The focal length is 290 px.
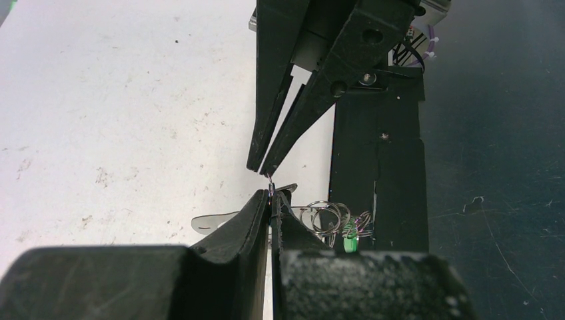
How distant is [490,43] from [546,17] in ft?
0.376

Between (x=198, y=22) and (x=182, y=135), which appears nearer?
(x=182, y=135)

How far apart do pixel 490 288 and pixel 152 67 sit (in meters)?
0.617

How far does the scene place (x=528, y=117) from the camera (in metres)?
0.426

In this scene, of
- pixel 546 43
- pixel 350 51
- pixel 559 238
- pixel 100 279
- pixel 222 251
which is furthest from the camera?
pixel 546 43

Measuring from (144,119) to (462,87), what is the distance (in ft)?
1.707

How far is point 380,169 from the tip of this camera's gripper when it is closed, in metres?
0.302

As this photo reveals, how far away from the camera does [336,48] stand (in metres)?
0.122

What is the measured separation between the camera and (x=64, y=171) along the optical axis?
46.0cm

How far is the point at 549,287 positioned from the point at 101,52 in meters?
0.788

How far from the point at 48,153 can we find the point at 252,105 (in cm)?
34.8

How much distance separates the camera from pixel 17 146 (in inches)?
19.12

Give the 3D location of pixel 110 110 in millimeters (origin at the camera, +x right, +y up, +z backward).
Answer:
(-295, 93, -496)

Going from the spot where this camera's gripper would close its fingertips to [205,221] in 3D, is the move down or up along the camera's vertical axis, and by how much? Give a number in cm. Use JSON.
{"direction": "down", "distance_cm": 6.5}

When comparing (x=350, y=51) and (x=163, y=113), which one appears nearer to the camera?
(x=350, y=51)

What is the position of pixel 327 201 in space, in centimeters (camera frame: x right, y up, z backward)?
(6.5, -5.2, -40.3)

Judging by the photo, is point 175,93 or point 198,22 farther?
point 198,22

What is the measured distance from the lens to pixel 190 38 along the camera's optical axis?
54.1cm

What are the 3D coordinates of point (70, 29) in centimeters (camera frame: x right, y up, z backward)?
(-43.0, 27.5, -58.1)

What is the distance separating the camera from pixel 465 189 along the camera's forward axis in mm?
394

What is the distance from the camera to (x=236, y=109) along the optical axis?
1.553 ft

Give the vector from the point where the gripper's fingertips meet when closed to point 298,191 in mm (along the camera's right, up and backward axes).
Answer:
(30, -22, -265)

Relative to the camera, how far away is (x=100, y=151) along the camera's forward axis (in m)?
0.468

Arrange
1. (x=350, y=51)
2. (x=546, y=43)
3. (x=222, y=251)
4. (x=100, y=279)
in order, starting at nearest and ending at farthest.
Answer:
1. (x=100, y=279)
2. (x=222, y=251)
3. (x=350, y=51)
4. (x=546, y=43)

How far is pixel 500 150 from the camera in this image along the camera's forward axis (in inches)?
16.18

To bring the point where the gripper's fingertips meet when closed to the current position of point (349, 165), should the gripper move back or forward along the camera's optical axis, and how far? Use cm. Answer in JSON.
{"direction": "forward", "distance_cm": 27.0}

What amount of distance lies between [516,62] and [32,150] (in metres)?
0.814
